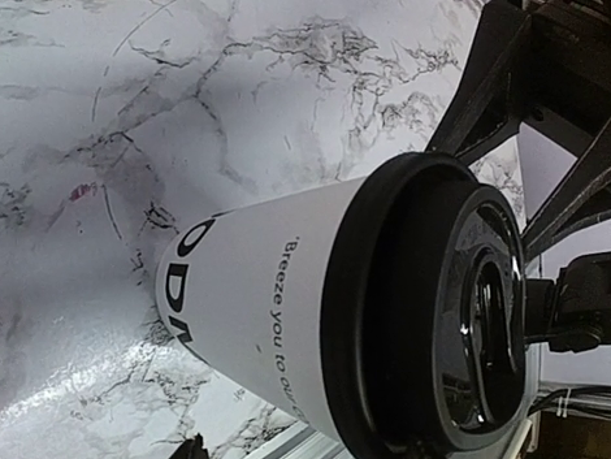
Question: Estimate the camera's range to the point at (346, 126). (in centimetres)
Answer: Roughly 26.4 cm

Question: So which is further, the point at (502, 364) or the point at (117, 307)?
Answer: The point at (117, 307)

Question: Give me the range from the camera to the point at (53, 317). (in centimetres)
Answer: Roughly 14.2 cm

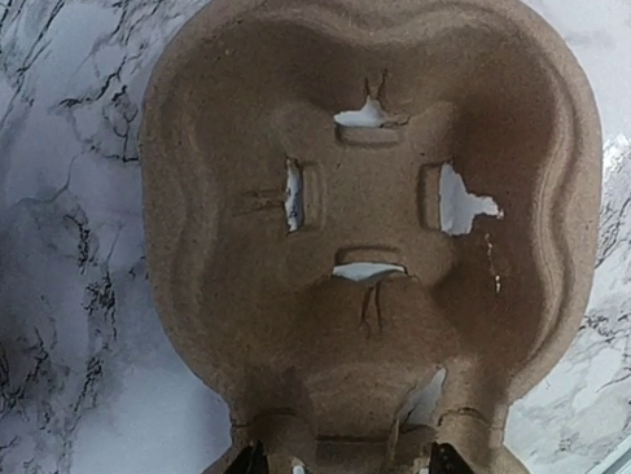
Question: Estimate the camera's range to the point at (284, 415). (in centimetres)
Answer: Roughly 10.6 cm

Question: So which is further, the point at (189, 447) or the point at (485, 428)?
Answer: The point at (189, 447)

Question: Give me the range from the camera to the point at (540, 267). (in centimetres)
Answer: Roughly 9.1 cm

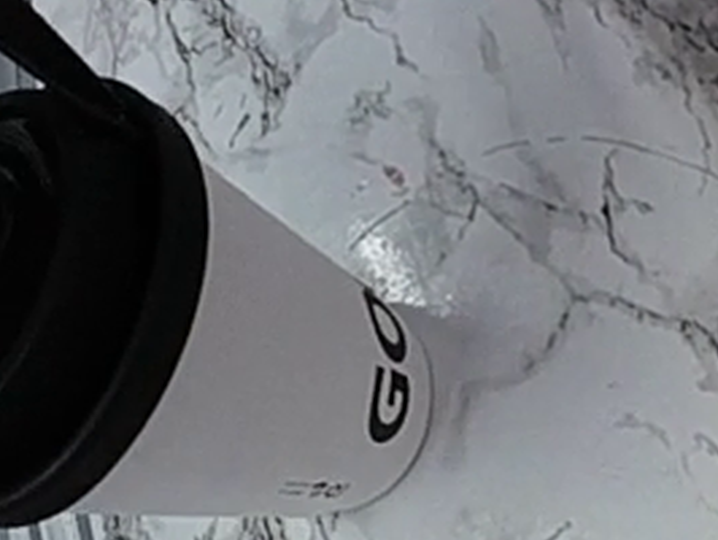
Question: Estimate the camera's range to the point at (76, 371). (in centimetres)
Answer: Roughly 14.4 cm

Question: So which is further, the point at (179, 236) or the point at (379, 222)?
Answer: The point at (379, 222)

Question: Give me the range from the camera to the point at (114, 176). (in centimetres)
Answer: Roughly 15.2 cm

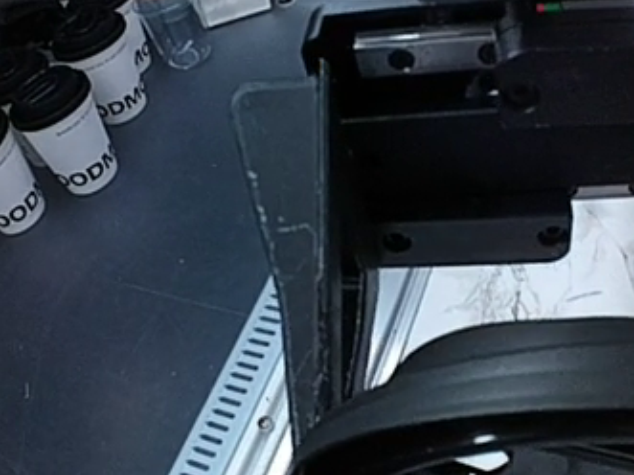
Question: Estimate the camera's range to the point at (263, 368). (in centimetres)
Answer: Roughly 48.8 cm

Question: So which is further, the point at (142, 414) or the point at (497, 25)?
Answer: The point at (142, 414)

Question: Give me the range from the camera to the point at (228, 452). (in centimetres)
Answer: Roughly 44.8 cm

